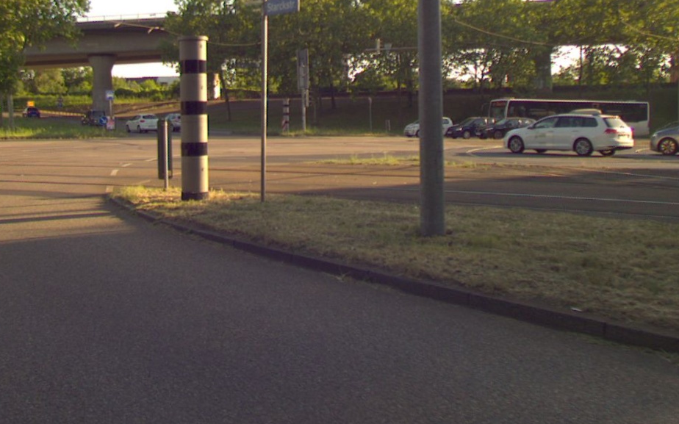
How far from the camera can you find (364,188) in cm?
1248

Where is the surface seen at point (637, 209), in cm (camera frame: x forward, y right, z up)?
(949, 362, 6)

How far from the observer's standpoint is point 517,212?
906cm

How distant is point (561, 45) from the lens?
76.8 metres

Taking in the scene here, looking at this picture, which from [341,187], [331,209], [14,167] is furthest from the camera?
[14,167]

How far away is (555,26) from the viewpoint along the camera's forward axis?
253 feet

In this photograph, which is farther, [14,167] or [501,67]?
[501,67]

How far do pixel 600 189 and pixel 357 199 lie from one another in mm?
3998

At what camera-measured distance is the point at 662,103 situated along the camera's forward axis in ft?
263

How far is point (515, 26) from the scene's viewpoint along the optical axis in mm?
77535

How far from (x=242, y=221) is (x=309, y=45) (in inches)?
2246

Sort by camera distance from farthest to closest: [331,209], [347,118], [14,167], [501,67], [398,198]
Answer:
[347,118]
[501,67]
[14,167]
[398,198]
[331,209]

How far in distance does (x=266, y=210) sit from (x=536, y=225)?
9.79ft

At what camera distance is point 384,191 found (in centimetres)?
1220

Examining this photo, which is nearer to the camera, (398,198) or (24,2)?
(398,198)

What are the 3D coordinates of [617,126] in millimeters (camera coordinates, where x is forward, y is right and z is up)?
(25165, 9099, 2811)

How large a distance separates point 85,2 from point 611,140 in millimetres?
43575

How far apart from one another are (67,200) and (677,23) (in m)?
69.6

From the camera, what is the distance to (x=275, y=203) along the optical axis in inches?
368

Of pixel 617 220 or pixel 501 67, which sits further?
pixel 501 67

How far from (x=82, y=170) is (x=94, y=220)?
860 centimetres

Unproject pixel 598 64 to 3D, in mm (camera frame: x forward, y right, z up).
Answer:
(73924, 25220, 14205)

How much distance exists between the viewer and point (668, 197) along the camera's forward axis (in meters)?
10.9
